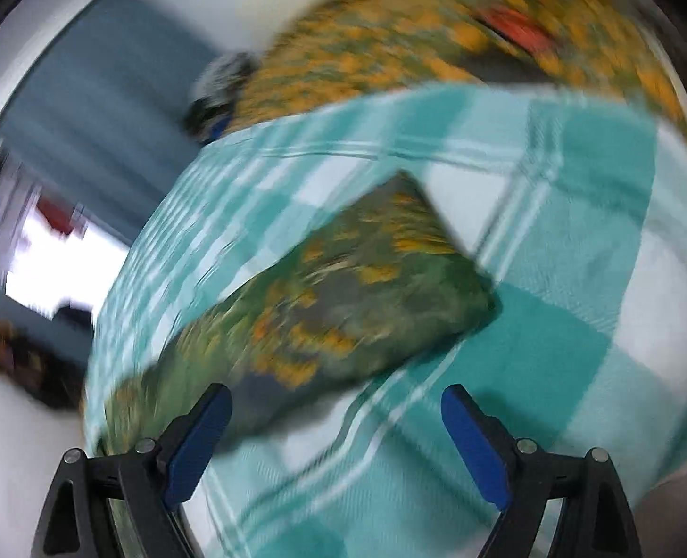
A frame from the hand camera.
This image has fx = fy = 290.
Looking through the camera, pixel [511, 309] is about 13.4 cm away.
The camera sees pixel [296, 271] at a depth of 23.8 cm.
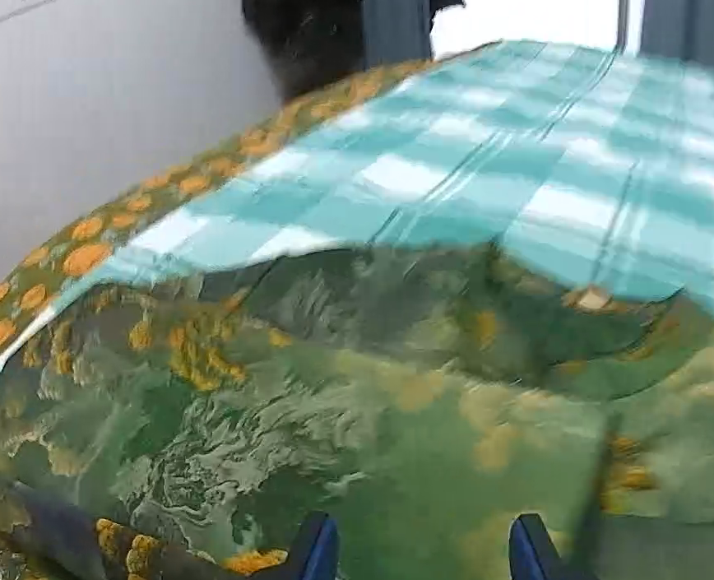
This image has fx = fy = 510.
Looking through the camera, pixel [284, 139] is about 64.4 cm away.
The camera sees pixel [58, 146] at a depth of 152.3 cm.
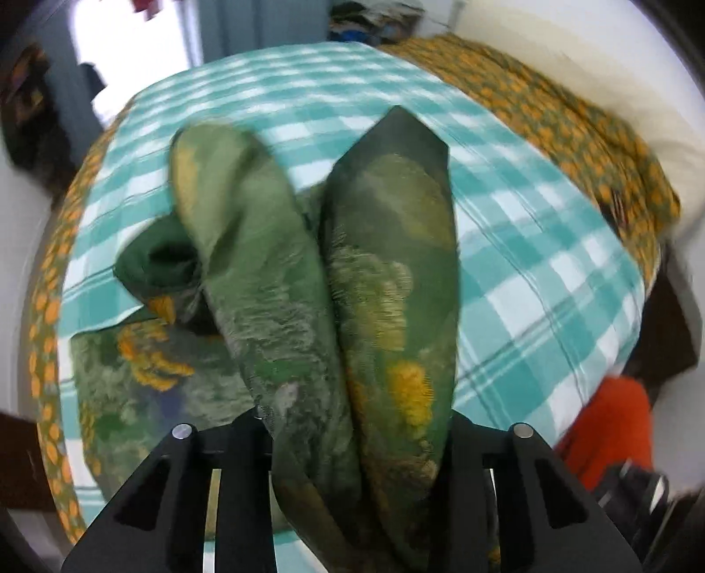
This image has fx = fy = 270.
Looking through the camera, pixel [250, 455] is about 6.1 cm away.
The camera sees pixel [167, 95] at a depth of 68.8 cm.
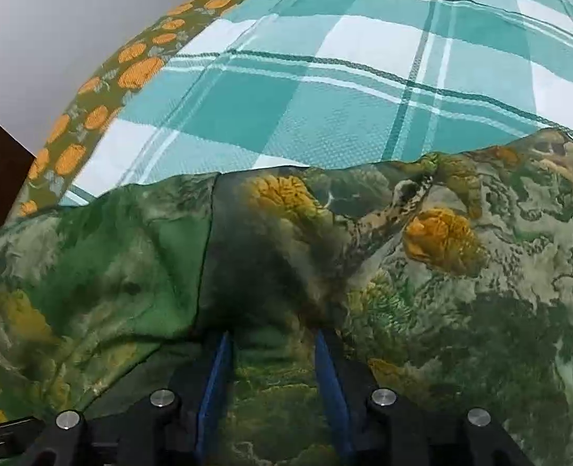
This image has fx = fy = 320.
Looking through the camera, pixel [92, 341] is about 11.7 cm away.
The camera sees pixel [307, 237] at a depth of 12.1 cm.
